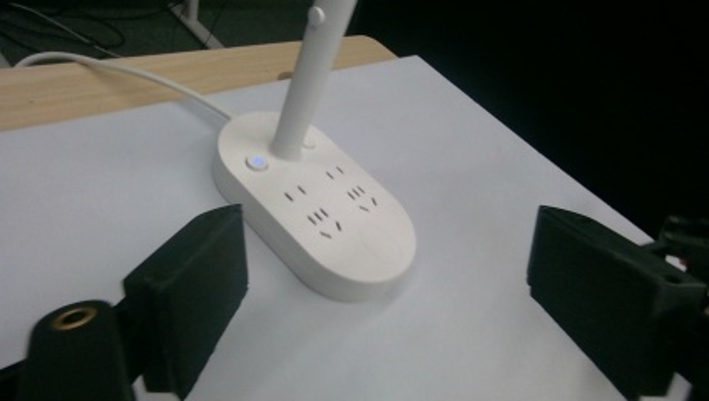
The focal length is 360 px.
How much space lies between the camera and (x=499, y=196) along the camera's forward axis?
0.418 metres

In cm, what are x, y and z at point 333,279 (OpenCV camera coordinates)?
(-1.4, 5.1, 23.7)

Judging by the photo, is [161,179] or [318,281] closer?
[318,281]

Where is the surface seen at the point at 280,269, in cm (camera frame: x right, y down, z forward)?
(-5.2, 4.8, 25.2)

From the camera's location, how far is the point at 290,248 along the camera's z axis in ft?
0.801

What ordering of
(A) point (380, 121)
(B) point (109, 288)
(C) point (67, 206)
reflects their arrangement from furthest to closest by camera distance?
(A) point (380, 121), (C) point (67, 206), (B) point (109, 288)

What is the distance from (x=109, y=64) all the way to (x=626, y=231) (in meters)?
0.623

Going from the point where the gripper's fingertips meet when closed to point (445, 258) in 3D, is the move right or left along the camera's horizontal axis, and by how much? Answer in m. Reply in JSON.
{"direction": "right", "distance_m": 0.071}

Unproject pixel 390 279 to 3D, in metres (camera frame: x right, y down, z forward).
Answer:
(0.024, 0.054, 0.247)

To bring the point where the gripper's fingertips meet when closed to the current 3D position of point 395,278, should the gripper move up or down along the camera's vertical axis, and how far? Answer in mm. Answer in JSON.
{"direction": "down", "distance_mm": 45}

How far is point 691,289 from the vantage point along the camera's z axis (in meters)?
0.062

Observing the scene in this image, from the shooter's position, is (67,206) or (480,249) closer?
(67,206)

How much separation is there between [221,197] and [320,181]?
7.5 cm

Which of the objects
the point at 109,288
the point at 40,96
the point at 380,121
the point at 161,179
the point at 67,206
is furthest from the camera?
the point at 380,121

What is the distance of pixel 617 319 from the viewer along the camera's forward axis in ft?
0.233

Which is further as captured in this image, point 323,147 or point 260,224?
point 323,147

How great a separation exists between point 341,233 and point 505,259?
186 mm

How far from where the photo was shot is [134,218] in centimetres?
23.7

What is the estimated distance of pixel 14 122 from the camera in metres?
0.271

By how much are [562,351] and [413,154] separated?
23.4cm

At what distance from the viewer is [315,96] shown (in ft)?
0.791

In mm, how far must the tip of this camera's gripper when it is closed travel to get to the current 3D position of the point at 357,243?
142

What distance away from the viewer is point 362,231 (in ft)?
0.862

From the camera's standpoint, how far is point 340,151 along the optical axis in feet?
1.019

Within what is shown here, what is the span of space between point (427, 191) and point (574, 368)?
7.78 inches

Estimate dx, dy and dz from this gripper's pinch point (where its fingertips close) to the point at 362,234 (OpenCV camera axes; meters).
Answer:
(-0.004, 0.017, 0.147)

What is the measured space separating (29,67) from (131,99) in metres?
0.080
